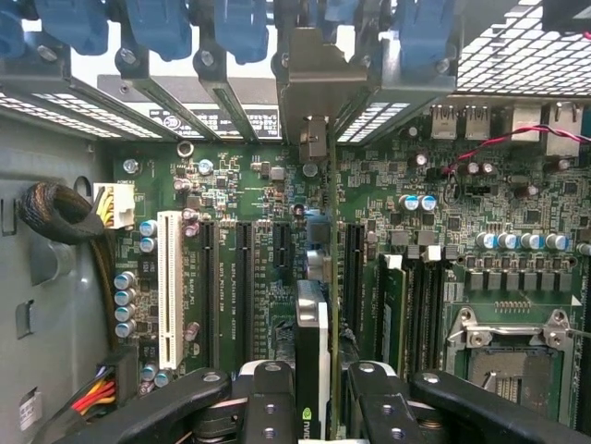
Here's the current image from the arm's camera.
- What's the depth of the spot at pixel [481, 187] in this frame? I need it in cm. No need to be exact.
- The spot at pixel [481, 187] appears at a camera distance of 20 cm.
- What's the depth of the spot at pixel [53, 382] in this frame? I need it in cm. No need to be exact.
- The spot at pixel [53, 382] appears at a camera distance of 17 cm.
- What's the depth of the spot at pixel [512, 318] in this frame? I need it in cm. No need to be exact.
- The spot at pixel [512, 318] appears at a camera distance of 21 cm.
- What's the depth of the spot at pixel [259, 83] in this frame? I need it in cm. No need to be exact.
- The spot at pixel [259, 83] appears at a camera distance of 20 cm.
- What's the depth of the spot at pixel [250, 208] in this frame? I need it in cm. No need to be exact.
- The spot at pixel [250, 208] appears at a camera distance of 21 cm.
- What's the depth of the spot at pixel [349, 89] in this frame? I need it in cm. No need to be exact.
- The spot at pixel [349, 89] appears at a camera distance of 10 cm.
